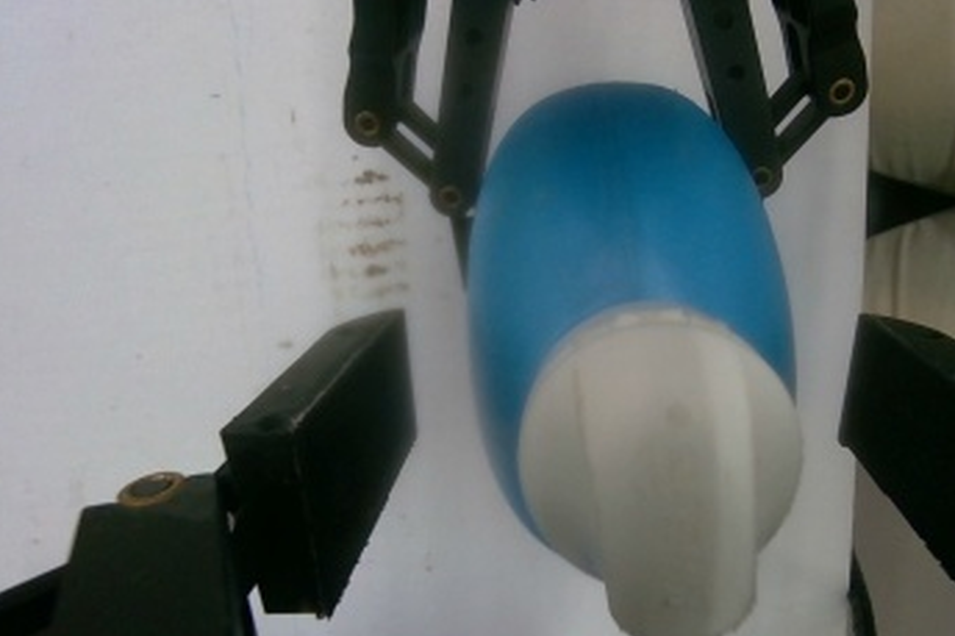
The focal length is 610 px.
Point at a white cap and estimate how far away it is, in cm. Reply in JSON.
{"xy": [662, 437], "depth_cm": 6.5}
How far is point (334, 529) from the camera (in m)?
0.077
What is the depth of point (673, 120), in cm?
10.1
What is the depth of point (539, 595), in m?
0.319
